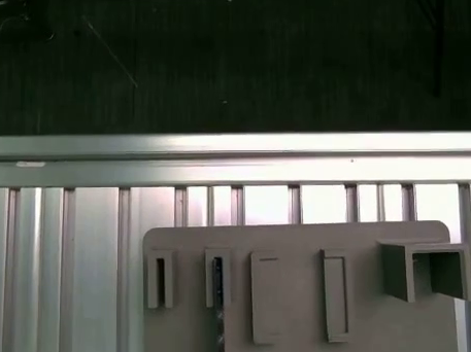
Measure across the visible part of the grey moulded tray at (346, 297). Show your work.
Real size: about 20.7 cm
Edge pixels: (144, 330), (454, 327)
Apparent size = sqrt((454 - 144)^2 + (330 - 327)^2) = 310 px
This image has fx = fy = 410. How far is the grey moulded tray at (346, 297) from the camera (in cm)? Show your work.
Depth = focal length * real size / apparent size = 410 * 20.7 / 310 = 27.4 cm
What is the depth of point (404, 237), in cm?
27.5
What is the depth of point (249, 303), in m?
0.27
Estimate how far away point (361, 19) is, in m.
1.13
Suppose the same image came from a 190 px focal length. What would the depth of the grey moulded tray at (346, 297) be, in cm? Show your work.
Depth = focal length * real size / apparent size = 190 * 20.7 / 310 = 12.7 cm
